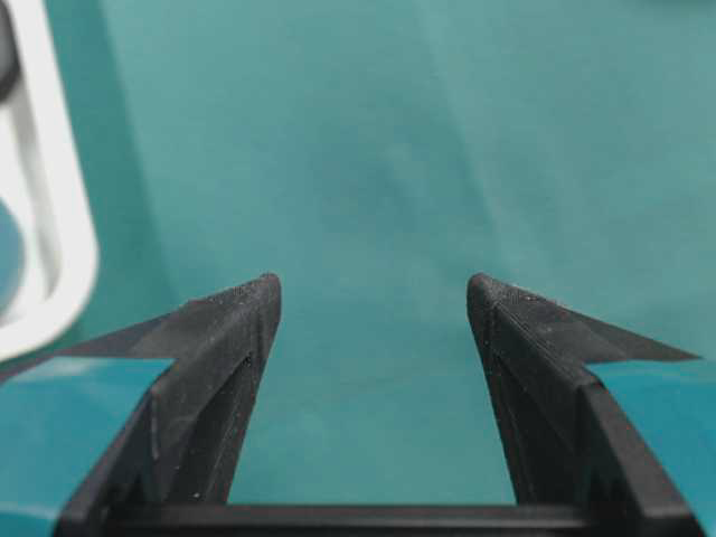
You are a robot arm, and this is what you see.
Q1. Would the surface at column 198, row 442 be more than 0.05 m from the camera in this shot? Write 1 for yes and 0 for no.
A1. 1

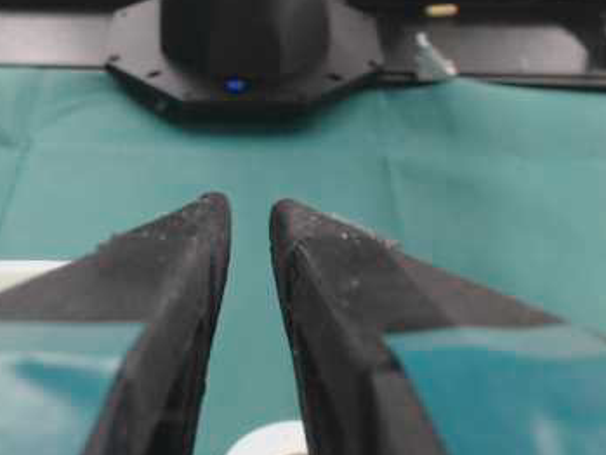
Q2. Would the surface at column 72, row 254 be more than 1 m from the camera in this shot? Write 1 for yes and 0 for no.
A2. 0

